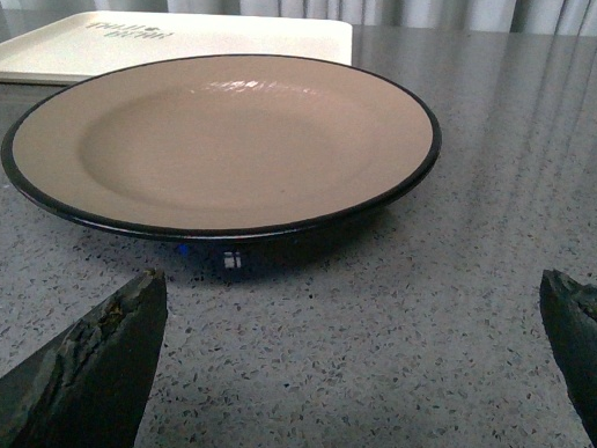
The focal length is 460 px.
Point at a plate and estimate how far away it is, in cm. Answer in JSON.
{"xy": [229, 147], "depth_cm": 28.0}
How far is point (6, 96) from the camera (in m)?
0.406
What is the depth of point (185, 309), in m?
0.194
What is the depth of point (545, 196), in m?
0.279
